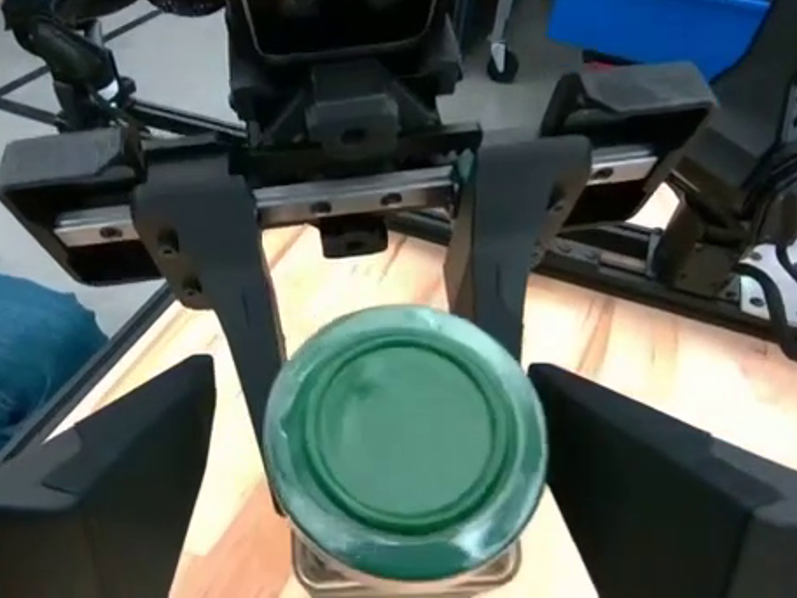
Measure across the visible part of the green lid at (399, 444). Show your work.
Actual size ≈ 4.3 cm
Edge pixels: (262, 440), (547, 449)
Size in pixels = sqrt((547 - 262)^2 + (449 - 440)^2) = 285 px
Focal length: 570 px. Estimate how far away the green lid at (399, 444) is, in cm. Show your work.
Distance = focal length * actual size / size in pixels = 570 * 4.3 / 285 = 8.6 cm
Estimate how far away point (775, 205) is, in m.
0.348
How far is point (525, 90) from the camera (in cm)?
225.8
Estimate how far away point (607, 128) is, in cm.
15.2
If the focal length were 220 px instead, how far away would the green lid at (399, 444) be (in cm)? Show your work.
Distance = focal length * actual size / size in pixels = 220 * 4.3 / 285 = 3.3 cm
